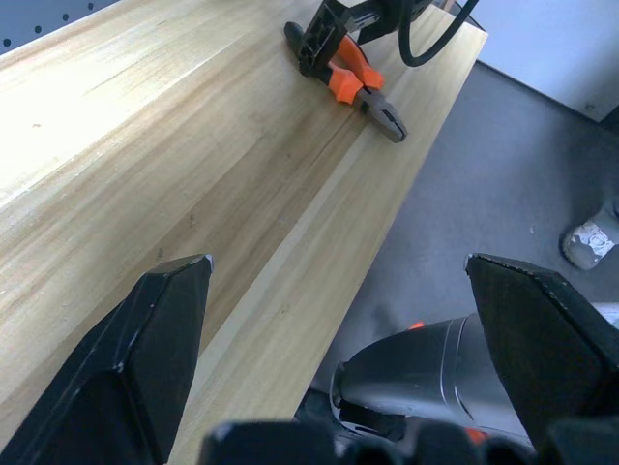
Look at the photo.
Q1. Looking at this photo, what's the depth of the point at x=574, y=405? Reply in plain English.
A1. The estimated depth of the point at x=574, y=405 from the camera is 6.5 cm.

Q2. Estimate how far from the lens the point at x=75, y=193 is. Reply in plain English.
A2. The range from the camera to the point at x=75, y=193 is 23.2 cm.

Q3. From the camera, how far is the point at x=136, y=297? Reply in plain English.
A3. The distance from the camera to the point at x=136, y=297 comes out to 7.2 cm.

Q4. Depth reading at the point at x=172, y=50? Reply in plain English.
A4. The distance between the lens and the point at x=172, y=50 is 31.7 cm.

